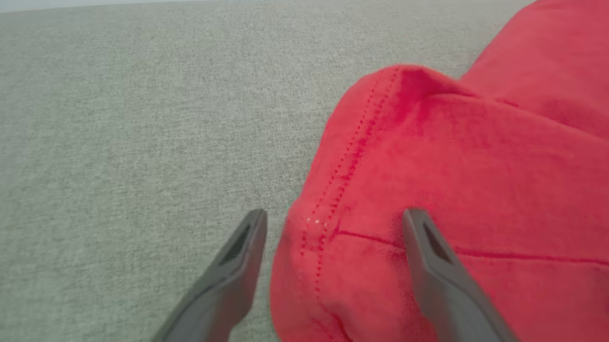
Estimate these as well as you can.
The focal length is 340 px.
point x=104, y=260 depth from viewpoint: 11.7cm
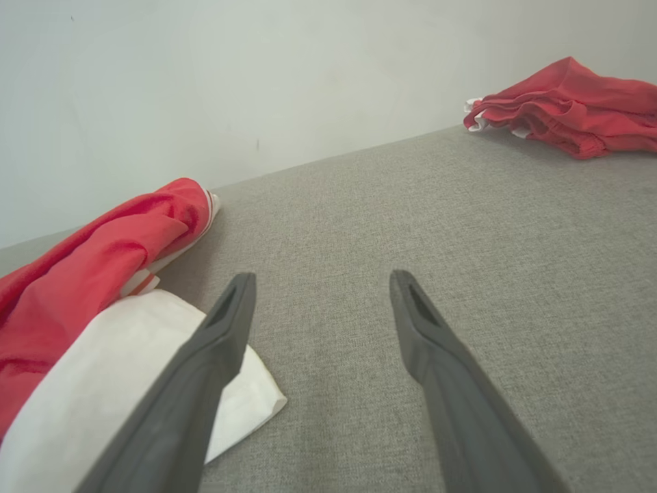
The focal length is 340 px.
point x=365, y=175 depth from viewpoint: 33.6cm
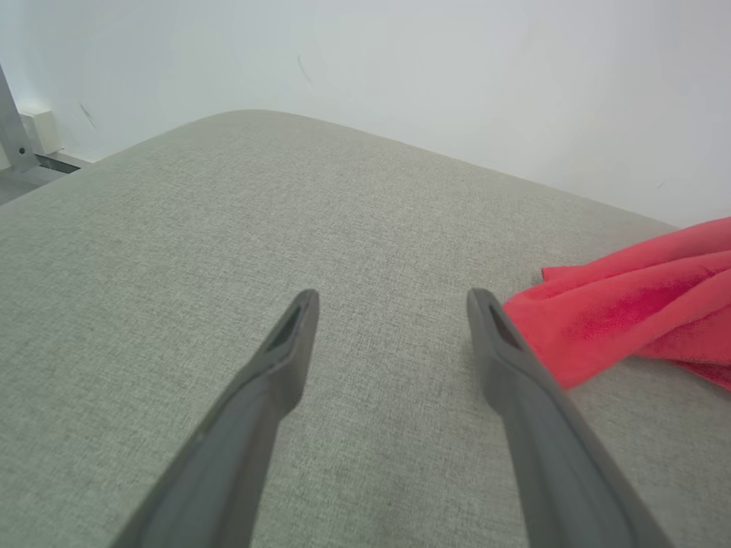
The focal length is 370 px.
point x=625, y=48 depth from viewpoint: 45.3cm
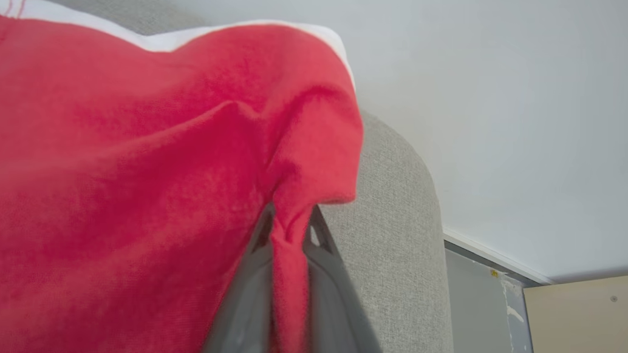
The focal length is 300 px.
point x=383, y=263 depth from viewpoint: 19.4cm
